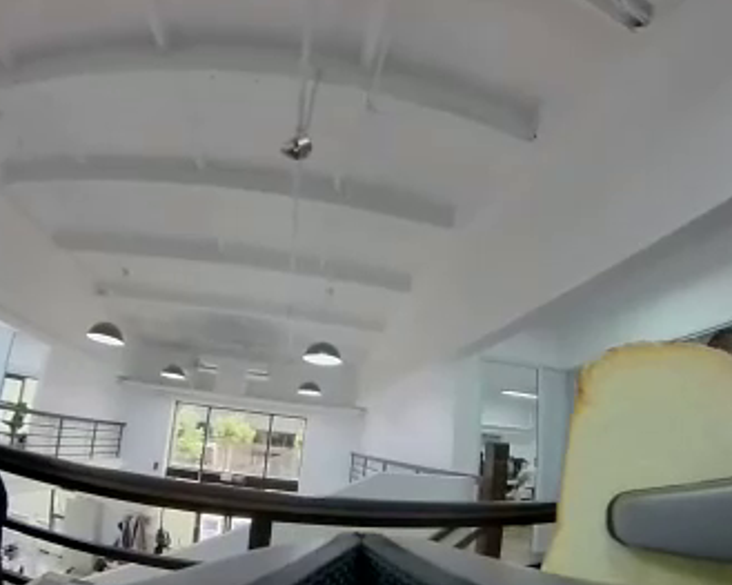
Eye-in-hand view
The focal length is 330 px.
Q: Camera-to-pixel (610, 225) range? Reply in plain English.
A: The depth of pixel (610, 225) is 1.71 meters.
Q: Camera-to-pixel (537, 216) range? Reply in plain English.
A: The depth of pixel (537, 216) is 2.42 meters.
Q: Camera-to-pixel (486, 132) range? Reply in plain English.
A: The depth of pixel (486, 132) is 2.75 meters.
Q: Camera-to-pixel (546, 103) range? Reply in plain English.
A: The depth of pixel (546, 103) is 2.37 meters.
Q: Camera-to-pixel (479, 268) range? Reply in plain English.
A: The depth of pixel (479, 268) is 3.17 meters.
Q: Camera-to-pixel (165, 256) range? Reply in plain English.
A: The depth of pixel (165, 256) is 4.44 meters.
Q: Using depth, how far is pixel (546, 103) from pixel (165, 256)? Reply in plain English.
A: The distance from pixel (546, 103) to pixel (165, 256) is 4.75 meters.
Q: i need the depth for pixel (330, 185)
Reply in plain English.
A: From where the picture was taken, pixel (330, 185) is about 3.60 meters away.
